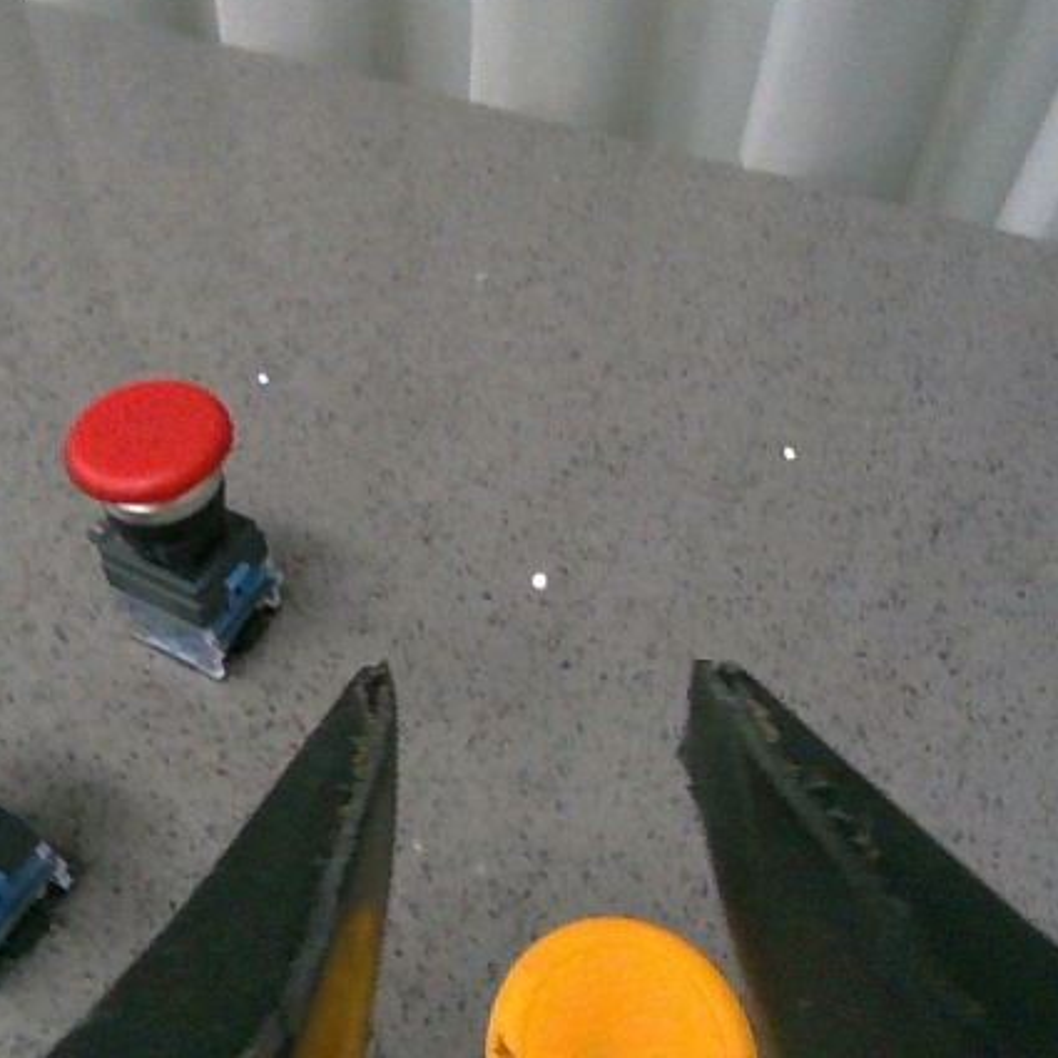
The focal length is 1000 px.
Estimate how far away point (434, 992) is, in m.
0.214
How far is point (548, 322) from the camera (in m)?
0.375
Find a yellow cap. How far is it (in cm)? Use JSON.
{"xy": [623, 994], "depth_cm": 14.3}
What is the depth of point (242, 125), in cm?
48.4
